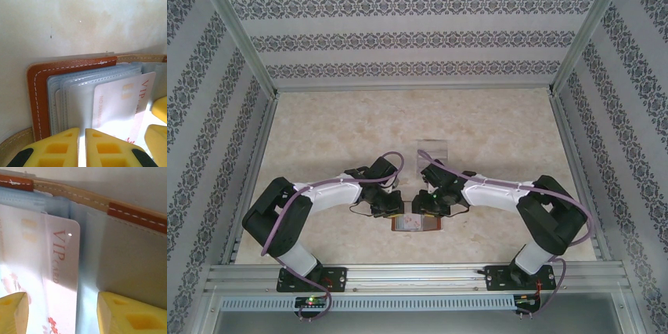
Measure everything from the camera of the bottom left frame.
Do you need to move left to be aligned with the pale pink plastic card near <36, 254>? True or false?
True
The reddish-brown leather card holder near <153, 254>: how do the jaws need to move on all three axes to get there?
35 millimeters to the right, then 29 millimeters up, then 4 millimeters back
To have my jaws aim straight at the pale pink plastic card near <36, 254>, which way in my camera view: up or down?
Up
